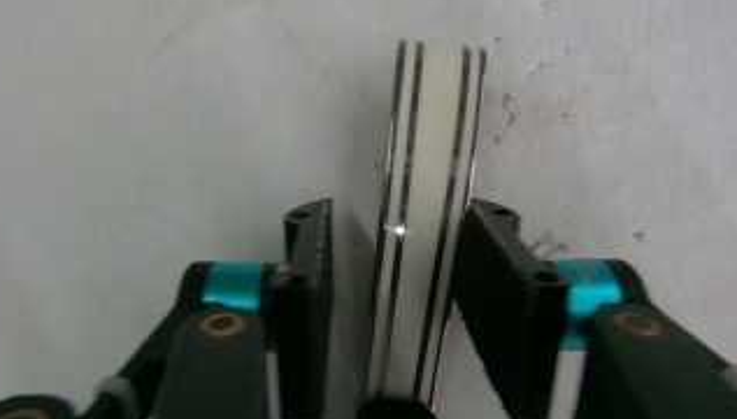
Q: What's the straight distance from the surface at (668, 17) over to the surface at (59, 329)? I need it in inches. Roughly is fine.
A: 6
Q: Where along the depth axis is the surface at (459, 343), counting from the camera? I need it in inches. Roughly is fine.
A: 4
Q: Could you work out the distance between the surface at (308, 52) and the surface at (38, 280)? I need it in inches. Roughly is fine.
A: 3
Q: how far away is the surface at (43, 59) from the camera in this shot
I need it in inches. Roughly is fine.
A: 5
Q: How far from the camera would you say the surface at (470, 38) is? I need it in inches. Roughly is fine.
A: 5
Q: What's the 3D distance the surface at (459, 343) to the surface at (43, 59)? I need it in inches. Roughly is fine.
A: 5
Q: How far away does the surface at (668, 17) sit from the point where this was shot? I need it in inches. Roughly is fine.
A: 5
